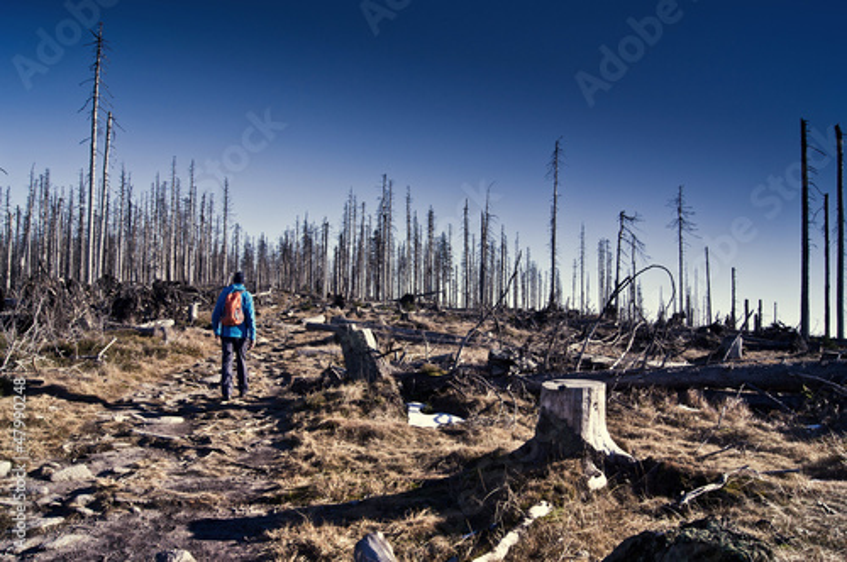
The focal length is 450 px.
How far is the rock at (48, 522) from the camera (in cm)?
349.4
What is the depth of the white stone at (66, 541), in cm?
325.6
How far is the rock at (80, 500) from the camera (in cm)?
390.3
